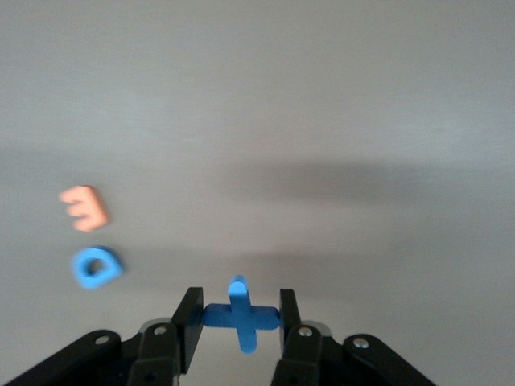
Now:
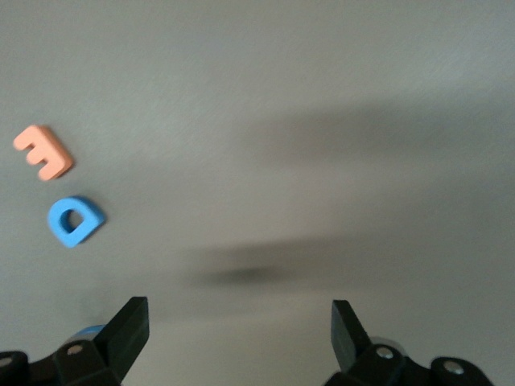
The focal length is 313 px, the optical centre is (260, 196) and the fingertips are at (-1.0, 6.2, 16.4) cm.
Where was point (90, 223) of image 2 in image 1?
[111, 273]
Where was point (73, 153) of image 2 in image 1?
[111, 212]
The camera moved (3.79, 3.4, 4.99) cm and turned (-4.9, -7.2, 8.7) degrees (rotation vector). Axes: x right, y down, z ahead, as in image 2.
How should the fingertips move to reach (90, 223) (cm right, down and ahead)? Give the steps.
In image 1: (111, 273)
Lens distortion: small
With the camera's turn undone = (111, 273) rotated by (4.9, 7.2, -8.7) degrees = (169, 260)
Parallax in x = 169 - 90 = 79 px
Pixels from centre = 169 - 260 = -91 px
Depth = (focal length * move right - pixels from centre * move ahead) / parallax = (313 * 3.79 - (-91) * 4.99) / 79 = (1186.27 - (-454.09)) / 79 = 1640.36 / 79 = 20.8 cm
Right of the camera = (x - centre x) * depth / focal length = (90 - 260) * 20.8 / 313 = -11.3 cm
Down from the camera = (y - centre y) * depth / focal length = (223 - 196) * 20.8 / 313 = 1.8 cm
From the fingertips = (right, down, depth) - fingertips = (-11.3, 1.8, 20.8) - (-1.0, 6.2, 16.4) = (-10.3, -4.4, 4.4) cm
Would the fingertips close on that exact spot? no
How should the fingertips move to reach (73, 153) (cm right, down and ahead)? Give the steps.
In image 1: (111, 212)
Lens distortion: small
With the camera's turn undone = (111, 212) rotated by (4.9, 7.2, -8.7) degrees = (159, 203)
Parallax in x = 159 - 73 = 86 px
Pixels from centre = 159 - 260 = -101 px
Depth = (focal length * move right - pixels from centre * move ahead) / parallax = (313 * 3.79 - (-101) * 4.99) / 86 = (1186.27 - (-503.99)) / 86 = 1690.26 / 86 = 19.7 cm
Right of the camera ≈ -11.9 cm
Down from the camera ≈ -2.8 cm
From the fingertips = (right, down, depth) - fingertips = (-11.9, -2.8, 19.7) - (-1.0, 6.2, 16.4) = (-10.9, -9.0, 3.3) cm
Would the fingertips close on that exact spot? no
